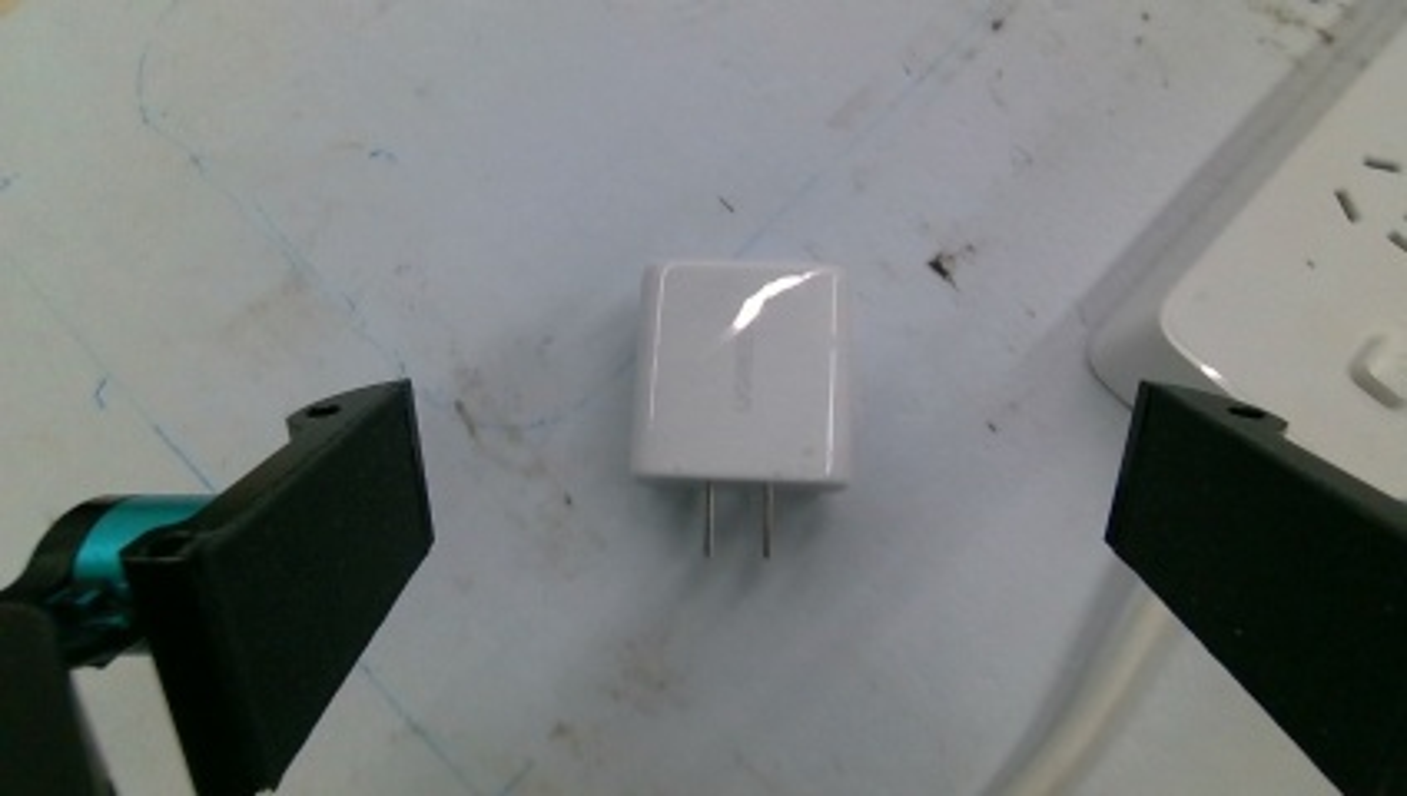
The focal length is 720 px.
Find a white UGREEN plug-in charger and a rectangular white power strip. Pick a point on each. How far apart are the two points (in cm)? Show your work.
White UGREEN plug-in charger: pixel (744, 336), depth ~ 15.3 cm
Rectangular white power strip: pixel (1272, 323), depth ~ 15.1 cm
Gap in the image plane ~ 11.2 cm
Depth gap = 15.3 - 15.1 = 0.2 cm
Total distance = sqrt(gap in the image plane**2 + depth gap**2) = sqrt(11.2**2 + 0.2**2) = 11.2 cm
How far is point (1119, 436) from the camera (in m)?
0.175
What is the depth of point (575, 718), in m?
0.163
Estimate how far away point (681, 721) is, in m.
0.162
